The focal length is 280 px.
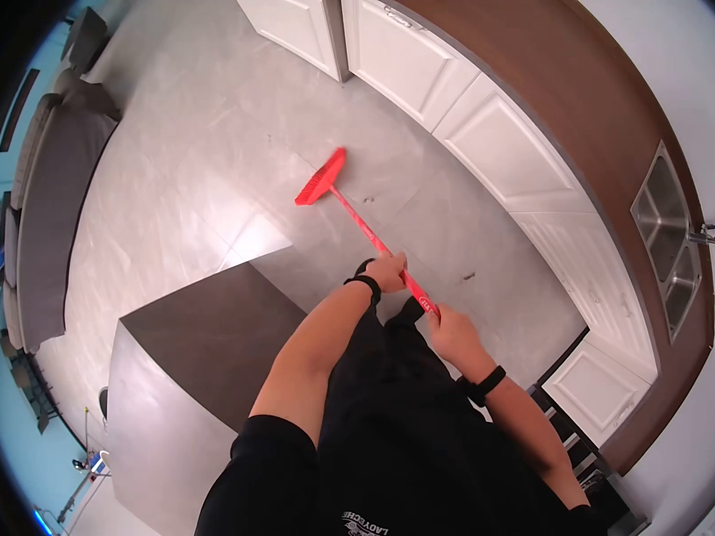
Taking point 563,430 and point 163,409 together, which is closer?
point 163,409

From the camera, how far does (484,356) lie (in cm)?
39.2

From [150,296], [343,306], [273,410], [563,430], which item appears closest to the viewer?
[273,410]

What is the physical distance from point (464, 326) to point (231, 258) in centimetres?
130.4

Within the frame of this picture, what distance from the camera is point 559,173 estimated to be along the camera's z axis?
23.21 inches

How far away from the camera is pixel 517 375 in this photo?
143.9 centimetres

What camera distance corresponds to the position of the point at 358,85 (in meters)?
1.17

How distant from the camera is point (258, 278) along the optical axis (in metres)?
1.29

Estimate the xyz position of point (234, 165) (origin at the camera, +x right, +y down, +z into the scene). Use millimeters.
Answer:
(-674, -553, 1307)

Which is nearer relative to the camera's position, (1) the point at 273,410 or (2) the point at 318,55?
(1) the point at 273,410

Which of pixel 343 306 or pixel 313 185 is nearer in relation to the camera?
pixel 343 306

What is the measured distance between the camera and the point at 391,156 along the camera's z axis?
126.3 cm

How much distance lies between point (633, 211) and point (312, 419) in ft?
3.06

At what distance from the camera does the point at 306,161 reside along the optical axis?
127.7cm

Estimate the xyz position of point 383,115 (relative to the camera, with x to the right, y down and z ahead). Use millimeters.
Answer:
(107, -754, 1204)

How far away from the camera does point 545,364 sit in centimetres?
145.0

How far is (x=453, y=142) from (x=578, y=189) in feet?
2.07

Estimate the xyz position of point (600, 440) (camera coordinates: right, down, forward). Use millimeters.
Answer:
(1143, 823, 717)

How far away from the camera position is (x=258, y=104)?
125.0cm

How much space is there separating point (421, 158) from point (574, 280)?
0.97 metres

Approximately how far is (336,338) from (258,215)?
114.5 centimetres

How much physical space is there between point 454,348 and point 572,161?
0.55 metres

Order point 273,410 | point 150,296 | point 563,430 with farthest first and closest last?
point 150,296, point 563,430, point 273,410
